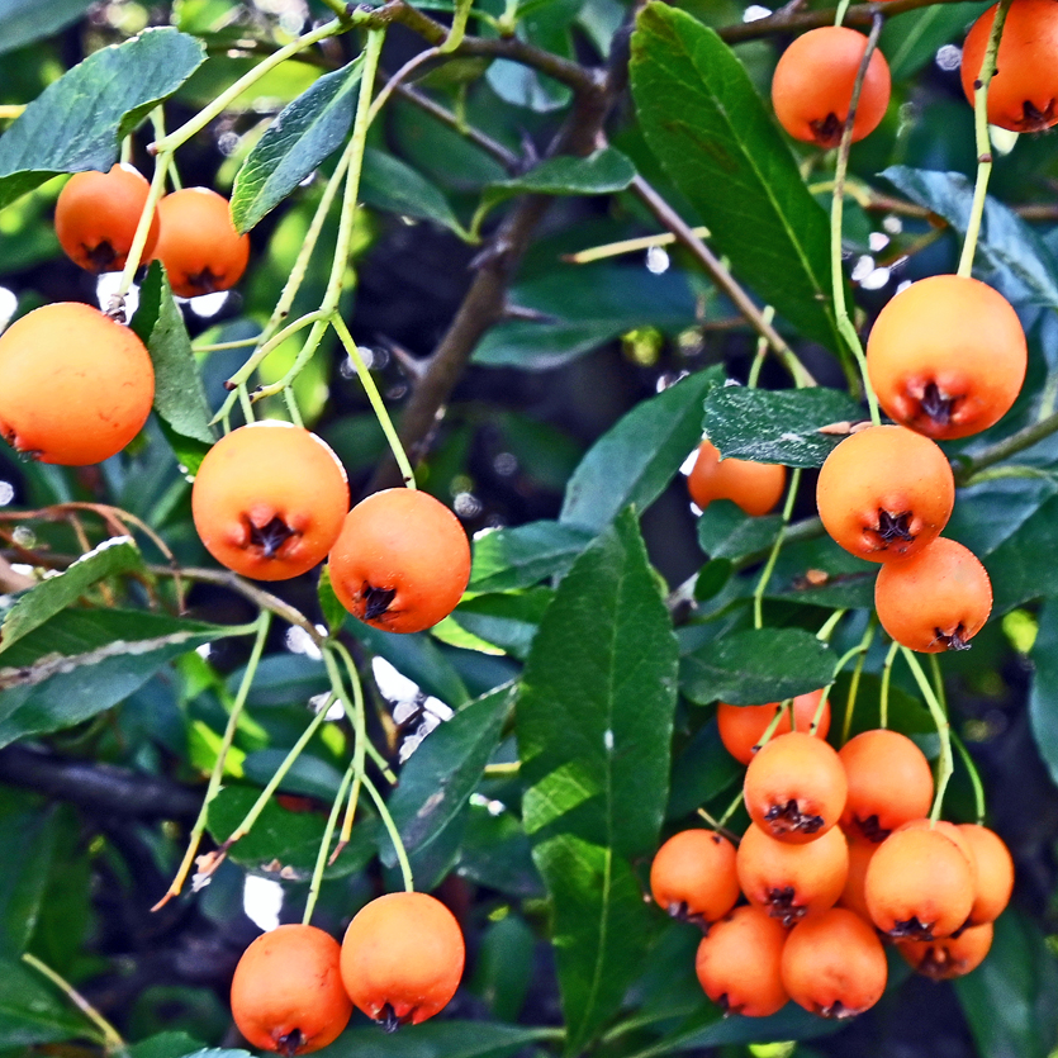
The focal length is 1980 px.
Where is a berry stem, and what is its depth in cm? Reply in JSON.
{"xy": [838, 221], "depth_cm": 9.4}
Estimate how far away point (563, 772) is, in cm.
10.7
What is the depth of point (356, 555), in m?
0.086
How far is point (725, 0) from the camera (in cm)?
13.4
